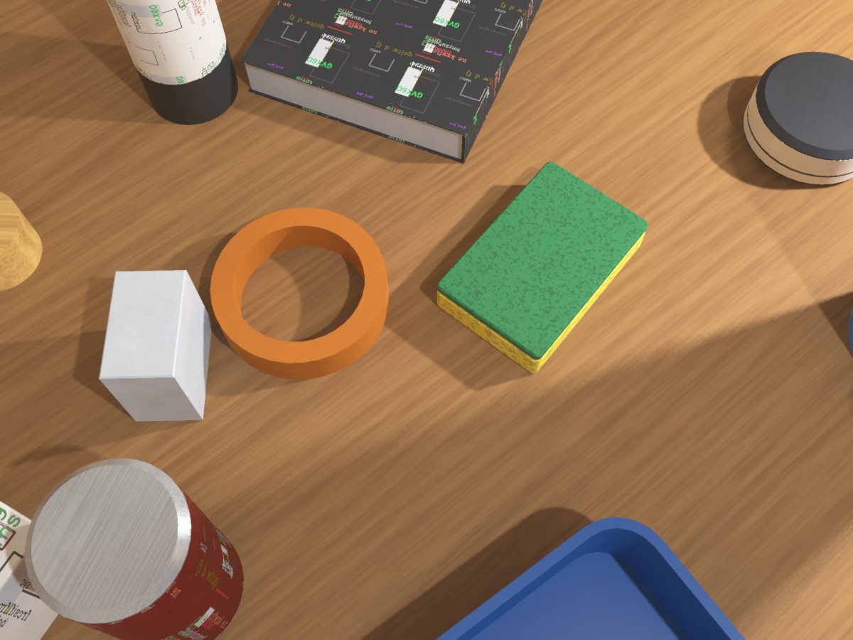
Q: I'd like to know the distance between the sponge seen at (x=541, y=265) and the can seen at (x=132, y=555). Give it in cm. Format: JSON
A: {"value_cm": 27.6}
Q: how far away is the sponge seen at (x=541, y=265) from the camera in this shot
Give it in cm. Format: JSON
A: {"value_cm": 52.3}
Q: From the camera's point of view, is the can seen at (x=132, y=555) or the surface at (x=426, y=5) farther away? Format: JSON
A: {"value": "surface at (x=426, y=5)"}
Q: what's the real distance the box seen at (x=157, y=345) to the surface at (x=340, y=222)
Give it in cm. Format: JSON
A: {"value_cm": 13.6}
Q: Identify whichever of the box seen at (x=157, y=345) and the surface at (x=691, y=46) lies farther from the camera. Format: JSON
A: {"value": "surface at (x=691, y=46)"}
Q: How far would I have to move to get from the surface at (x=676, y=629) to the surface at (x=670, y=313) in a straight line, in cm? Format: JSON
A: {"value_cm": 18.0}
